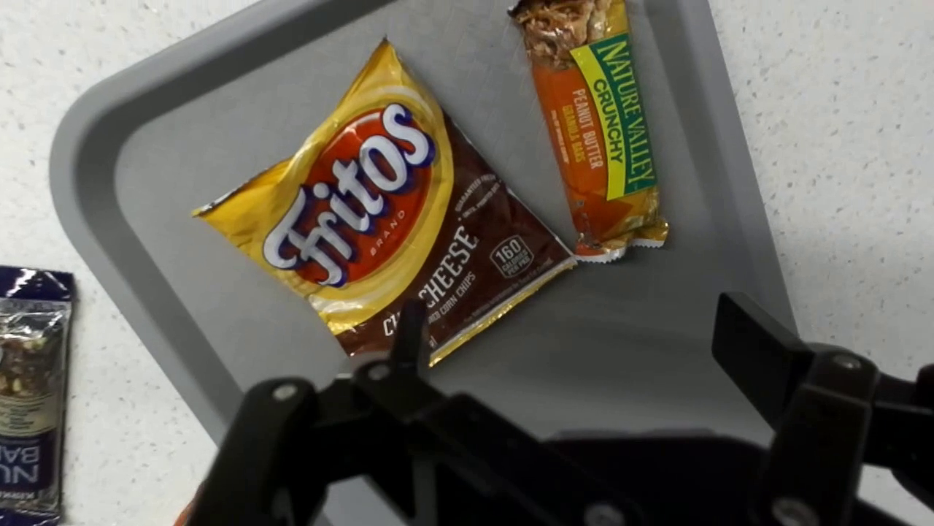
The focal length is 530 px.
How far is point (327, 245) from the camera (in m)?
0.245
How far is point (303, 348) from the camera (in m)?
0.286
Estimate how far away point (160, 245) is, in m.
0.266
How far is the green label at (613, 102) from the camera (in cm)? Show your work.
True size ≈ 6.5 cm
Edge pixels: (599, 42), (635, 192)
Apparent size = √((635 − 599)² + (192 − 42)²) = 154 px
Distance = focal length × true size ÷ apparent size = 530 × 6.5 ÷ 154 = 22.4 cm
